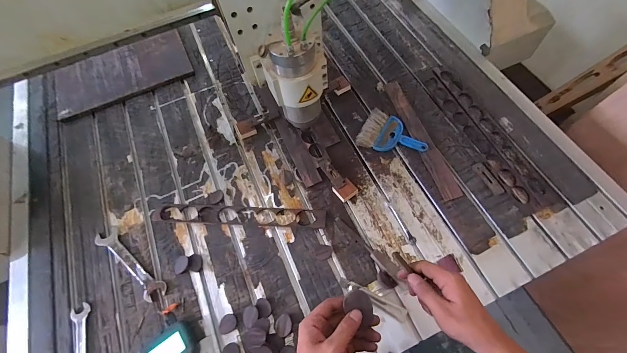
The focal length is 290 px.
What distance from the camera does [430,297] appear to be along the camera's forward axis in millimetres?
359

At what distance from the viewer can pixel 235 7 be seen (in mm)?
555

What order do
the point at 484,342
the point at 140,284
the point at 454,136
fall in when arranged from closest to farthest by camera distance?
the point at 484,342
the point at 140,284
the point at 454,136

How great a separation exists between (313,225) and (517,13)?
2.927 ft

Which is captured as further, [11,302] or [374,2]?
[374,2]

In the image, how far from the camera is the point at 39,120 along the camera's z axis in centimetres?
96.8

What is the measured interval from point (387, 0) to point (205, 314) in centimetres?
121.3

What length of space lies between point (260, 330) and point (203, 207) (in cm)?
35.4

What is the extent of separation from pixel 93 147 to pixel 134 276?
45.9 centimetres

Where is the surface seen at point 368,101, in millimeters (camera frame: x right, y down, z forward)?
(175, -237, 903)

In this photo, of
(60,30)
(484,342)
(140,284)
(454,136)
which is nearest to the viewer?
(484,342)

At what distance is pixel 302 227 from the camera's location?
2.405 ft

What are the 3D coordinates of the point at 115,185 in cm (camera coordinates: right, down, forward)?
(-56.6, 2.7, 83.4)

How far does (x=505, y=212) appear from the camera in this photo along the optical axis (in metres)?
0.702

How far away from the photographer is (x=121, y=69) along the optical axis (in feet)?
3.371

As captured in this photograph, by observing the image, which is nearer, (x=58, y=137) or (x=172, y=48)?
(x=58, y=137)

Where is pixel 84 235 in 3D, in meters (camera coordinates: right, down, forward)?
(-0.612, 0.158, 0.779)

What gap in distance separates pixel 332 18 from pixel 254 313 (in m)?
1.014

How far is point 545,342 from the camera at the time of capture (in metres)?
1.200

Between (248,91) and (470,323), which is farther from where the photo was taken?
(248,91)

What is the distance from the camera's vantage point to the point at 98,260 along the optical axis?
29.06 inches

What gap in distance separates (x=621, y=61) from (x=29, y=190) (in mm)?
2102

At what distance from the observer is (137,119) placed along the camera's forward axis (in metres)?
0.940
